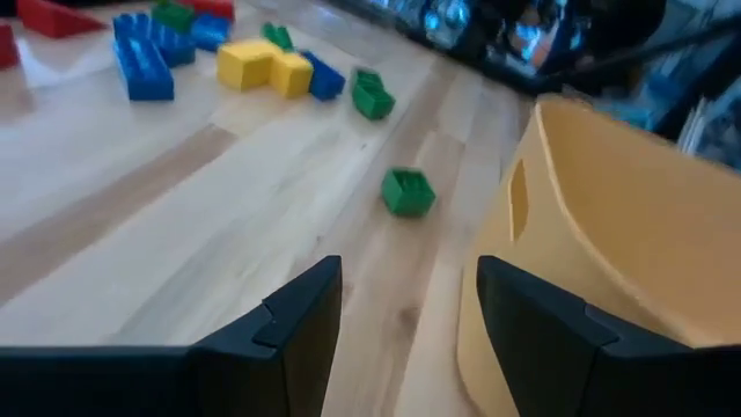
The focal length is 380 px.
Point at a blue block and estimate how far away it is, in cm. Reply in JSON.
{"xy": [145, 71], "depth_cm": 28.3}
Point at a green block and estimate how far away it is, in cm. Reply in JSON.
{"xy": [408, 192], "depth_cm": 28.0}
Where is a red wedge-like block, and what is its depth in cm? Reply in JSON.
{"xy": [50, 19], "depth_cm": 30.1}
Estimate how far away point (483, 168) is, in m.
0.385
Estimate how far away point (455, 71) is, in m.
0.592
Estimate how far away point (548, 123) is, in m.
0.236
